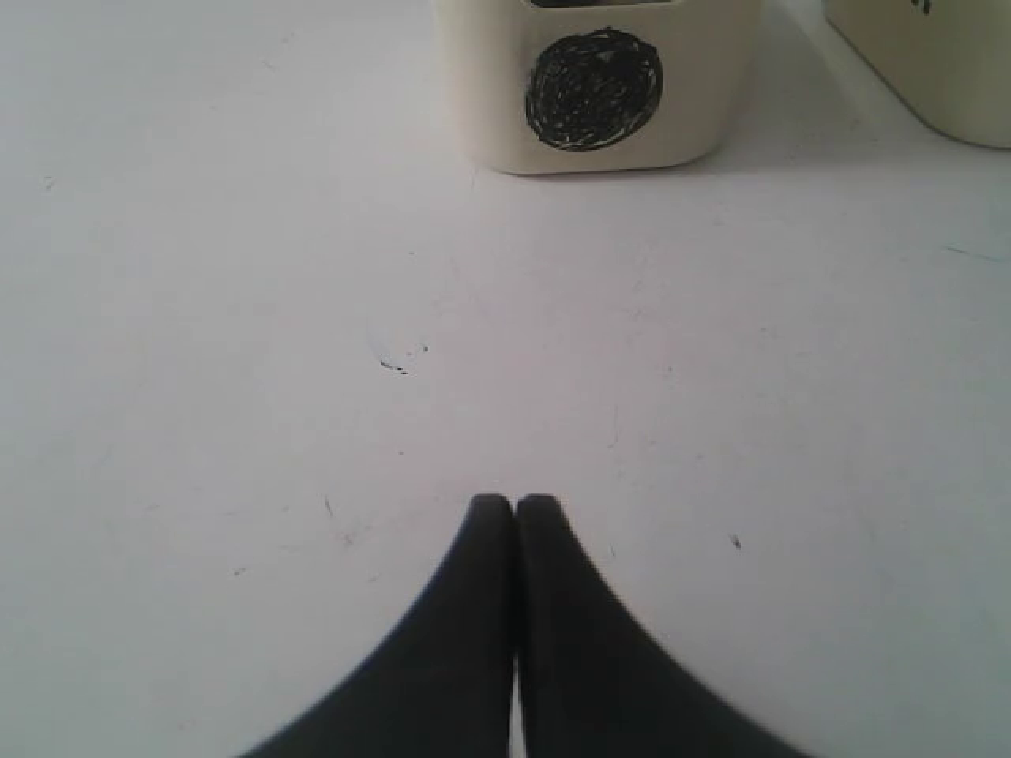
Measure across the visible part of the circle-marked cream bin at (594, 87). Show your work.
Actual size ≈ 15.1 cm
Edges: (449, 86), (740, 86)
Size in the image = 740 − 449 = 291 px
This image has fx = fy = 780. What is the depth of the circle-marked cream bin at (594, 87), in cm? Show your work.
Distance = focal length × actual size / size in the image = 780 × 15.1 / 291 = 40.5 cm
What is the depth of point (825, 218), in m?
0.39
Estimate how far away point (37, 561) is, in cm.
26.1
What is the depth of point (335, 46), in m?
0.57
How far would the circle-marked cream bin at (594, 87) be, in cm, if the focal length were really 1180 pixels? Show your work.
Distance = focal length × actual size / size in the image = 1180 × 15.1 / 291 = 61.2 cm
